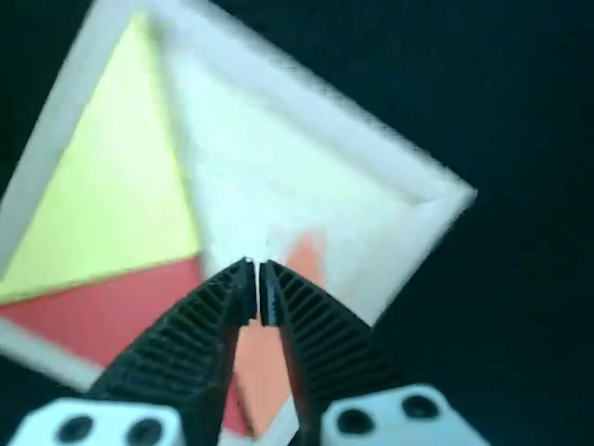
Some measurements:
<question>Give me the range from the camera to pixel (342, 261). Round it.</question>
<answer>~14 cm.</answer>
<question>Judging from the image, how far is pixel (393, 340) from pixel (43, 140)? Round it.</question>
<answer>~13 cm.</answer>
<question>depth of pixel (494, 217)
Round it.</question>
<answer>~14 cm.</answer>
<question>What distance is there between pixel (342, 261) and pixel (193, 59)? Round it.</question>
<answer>~8 cm.</answer>
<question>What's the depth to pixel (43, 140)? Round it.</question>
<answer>~13 cm.</answer>
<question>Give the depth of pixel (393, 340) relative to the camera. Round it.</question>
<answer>~15 cm.</answer>
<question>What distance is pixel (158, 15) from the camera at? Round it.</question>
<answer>~12 cm.</answer>
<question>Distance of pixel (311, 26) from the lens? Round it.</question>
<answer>~12 cm.</answer>
